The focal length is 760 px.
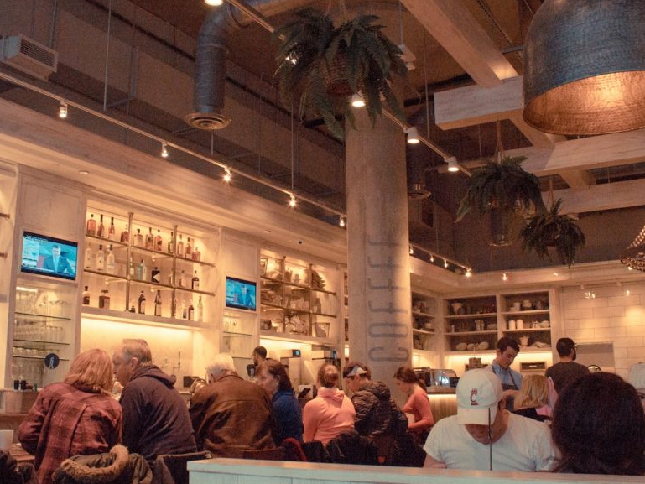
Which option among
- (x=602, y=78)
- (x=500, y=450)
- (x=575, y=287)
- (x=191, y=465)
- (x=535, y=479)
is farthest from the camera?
(x=575, y=287)

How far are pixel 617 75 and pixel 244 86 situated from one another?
8516 mm

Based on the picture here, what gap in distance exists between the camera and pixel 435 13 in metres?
5.08

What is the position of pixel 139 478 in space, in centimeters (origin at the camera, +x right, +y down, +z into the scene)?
(-83, 107, 342)

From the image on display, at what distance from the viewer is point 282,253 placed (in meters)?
10.8

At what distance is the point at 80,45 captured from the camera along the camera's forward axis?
8.01 m

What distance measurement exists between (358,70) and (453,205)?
12.0 meters

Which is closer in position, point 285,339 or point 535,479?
point 535,479

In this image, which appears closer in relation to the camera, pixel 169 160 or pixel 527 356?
pixel 169 160

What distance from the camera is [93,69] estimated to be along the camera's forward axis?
8107 mm

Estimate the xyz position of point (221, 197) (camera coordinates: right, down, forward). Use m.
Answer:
(-1.15, -0.51, 8.69)

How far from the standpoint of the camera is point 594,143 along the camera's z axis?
24.7 feet

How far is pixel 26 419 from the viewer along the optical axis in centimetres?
359

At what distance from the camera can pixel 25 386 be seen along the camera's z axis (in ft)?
23.0

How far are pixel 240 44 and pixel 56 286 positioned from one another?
4285mm

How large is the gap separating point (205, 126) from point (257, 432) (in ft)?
10.9

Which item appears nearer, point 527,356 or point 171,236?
point 171,236

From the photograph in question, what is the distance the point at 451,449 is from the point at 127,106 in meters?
6.75

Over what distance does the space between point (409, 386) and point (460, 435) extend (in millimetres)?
3796

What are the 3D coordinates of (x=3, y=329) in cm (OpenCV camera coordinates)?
(-291, 80, 682)

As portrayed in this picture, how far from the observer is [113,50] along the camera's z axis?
839 centimetres

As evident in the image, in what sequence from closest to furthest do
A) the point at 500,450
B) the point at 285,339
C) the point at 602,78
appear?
the point at 602,78
the point at 500,450
the point at 285,339

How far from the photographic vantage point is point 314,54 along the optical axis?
4291mm
